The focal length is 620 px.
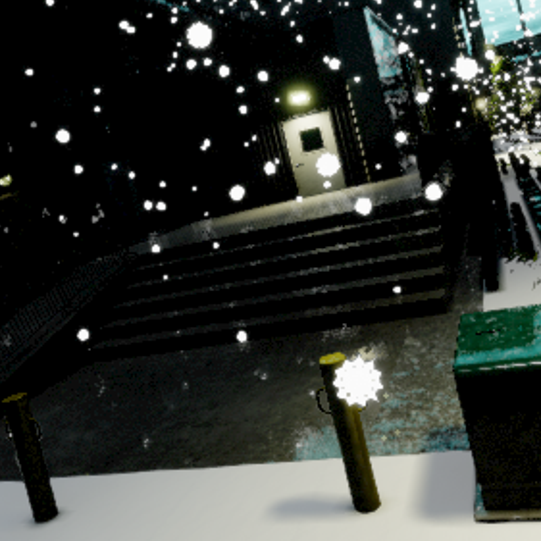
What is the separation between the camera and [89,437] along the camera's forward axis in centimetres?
793

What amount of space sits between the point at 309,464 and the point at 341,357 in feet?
4.98

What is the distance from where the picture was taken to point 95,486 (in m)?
6.43

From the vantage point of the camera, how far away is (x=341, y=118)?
58.9 ft

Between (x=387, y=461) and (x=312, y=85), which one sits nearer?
(x=387, y=461)

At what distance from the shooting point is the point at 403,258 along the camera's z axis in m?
10.2

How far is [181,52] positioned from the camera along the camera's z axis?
2405cm

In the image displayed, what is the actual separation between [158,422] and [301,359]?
2136 mm

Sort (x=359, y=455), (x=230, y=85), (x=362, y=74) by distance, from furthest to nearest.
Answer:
(x=230, y=85), (x=362, y=74), (x=359, y=455)

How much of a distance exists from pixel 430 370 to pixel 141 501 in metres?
3.46

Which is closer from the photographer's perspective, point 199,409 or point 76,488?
point 76,488

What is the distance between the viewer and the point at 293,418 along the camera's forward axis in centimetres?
694

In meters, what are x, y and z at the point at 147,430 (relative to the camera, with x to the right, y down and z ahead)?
(-1.47, 1.85, 7.70)

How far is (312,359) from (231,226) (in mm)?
6976

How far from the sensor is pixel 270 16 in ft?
111

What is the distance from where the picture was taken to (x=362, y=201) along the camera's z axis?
6.60m

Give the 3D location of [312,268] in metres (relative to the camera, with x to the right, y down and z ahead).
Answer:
(0.78, -0.11, 11.30)

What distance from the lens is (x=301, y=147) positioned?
18.6 meters

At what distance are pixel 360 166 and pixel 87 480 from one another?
13455 millimetres

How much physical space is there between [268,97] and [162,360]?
10692 mm

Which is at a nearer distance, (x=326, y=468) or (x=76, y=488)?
(x=326, y=468)

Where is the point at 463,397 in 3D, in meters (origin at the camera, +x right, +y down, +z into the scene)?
(1.30, 0.82, 4.25)

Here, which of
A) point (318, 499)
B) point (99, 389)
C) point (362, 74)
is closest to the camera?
point (318, 499)
